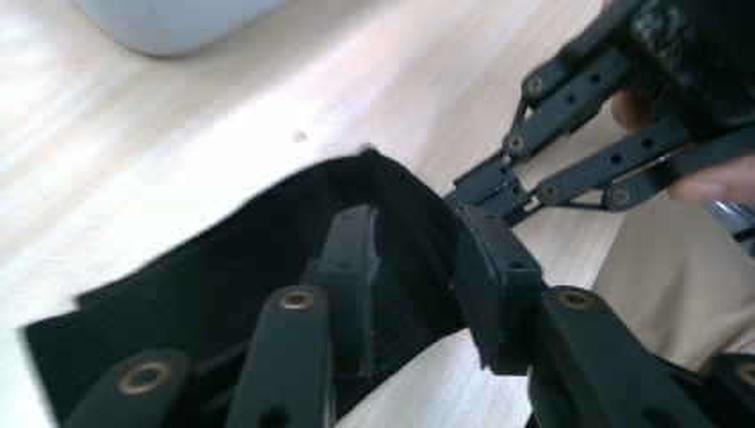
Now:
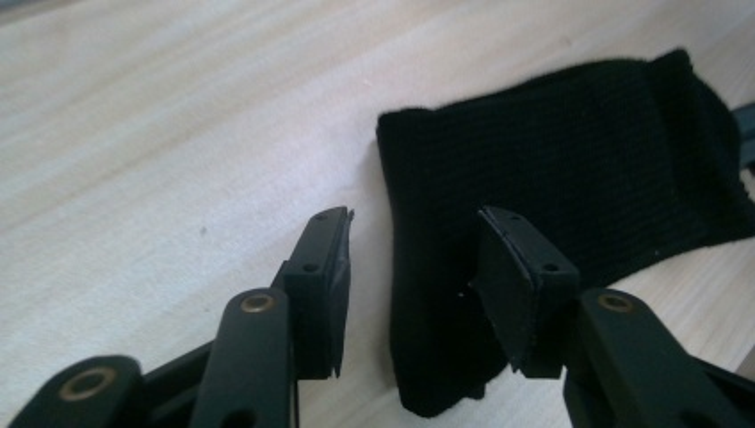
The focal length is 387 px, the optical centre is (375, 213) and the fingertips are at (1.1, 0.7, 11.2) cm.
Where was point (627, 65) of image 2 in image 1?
[344, 160]
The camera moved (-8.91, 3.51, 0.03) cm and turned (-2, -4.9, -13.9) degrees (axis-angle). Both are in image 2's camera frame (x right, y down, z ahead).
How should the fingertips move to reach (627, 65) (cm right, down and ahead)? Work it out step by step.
In image 1: (344, 160)
Lens distortion: small
Corrected for the turn = (344, 160) rotated by (2, 4.9, 13.9) degrees = (392, 144)
Shift in x = 392 - 627 = -235 px
Pixels from centre = 392 - 375 = 17 px
Depth = (focal length * move right - pixels from centre * move ahead) / shift = (387 * (-8.91) - 17 * 0.03) / (-235) = (-3448.17 - 0.51) / (-235) = -3448.68 / (-235) = 14.7 cm
Right of the camera = (x - centre x) * depth / focal length = (627 - 375) * 14.7 / 387 = 9.6 cm
Down from the camera = (y - centre y) * depth / focal length = (65 - 213) * 14.7 / 387 = -5.6 cm
Offset = (right, down, depth) - fingertips = (9.6, -5.6, 14.7) - (1.1, 0.7, 11.2) = (8.5, -6.3, 3.5) cm
Between the fingers? no
